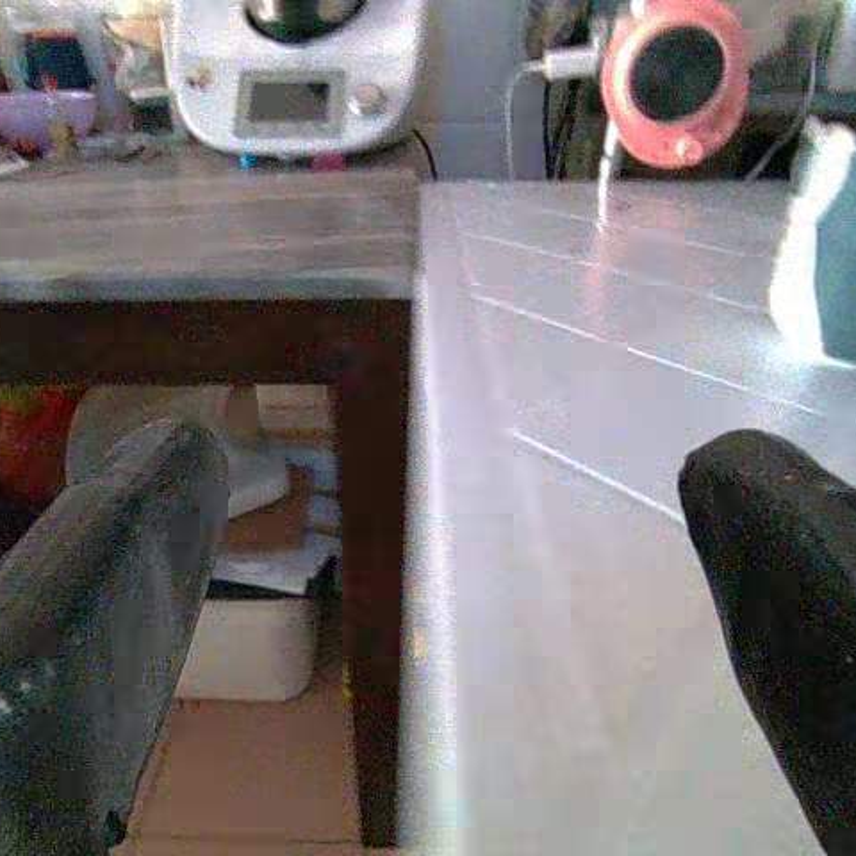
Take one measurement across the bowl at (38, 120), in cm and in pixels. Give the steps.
Actual size ~ 7.3 cm
Opposite edges: (38, 91), (38, 150)
Apparent size = 150 - 91 = 59 px
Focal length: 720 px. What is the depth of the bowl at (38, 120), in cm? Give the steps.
Distance = focal length * actual size / apparent size = 720 * 7.3 / 59 = 89.1 cm
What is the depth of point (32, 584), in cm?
6.5
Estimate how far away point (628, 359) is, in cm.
33.8
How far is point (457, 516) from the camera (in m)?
0.229
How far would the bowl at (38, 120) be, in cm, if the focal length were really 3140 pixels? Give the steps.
Distance = focal length * actual size / apparent size = 3140 * 7.3 / 59 = 388.5 cm
